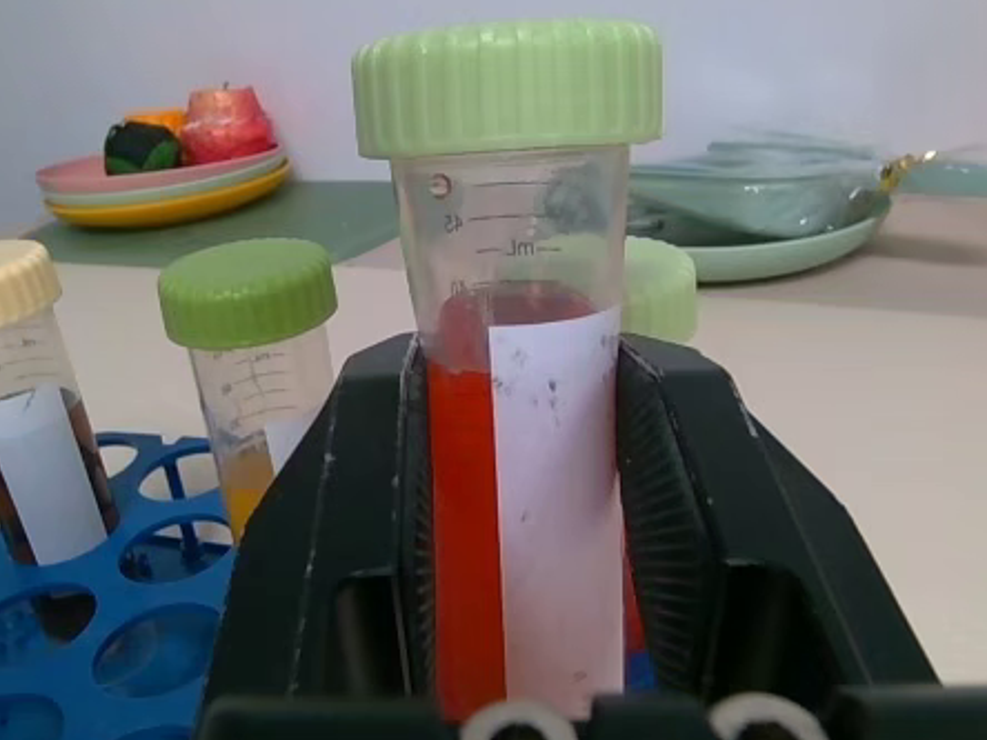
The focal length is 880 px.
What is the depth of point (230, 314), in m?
0.156
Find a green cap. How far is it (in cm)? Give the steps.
Pixel: (530, 85)
Endpoints: (354, 96), (660, 77)
Apparent span = sqrt((660 - 354)^2 + (96 - 77)^2) = 307 px
True span: about 3.0 cm
Depth = focal length * true span / apparent span = 880 * 3.0 / 307 = 8.6 cm
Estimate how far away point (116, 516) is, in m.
0.212
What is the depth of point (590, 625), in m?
0.104
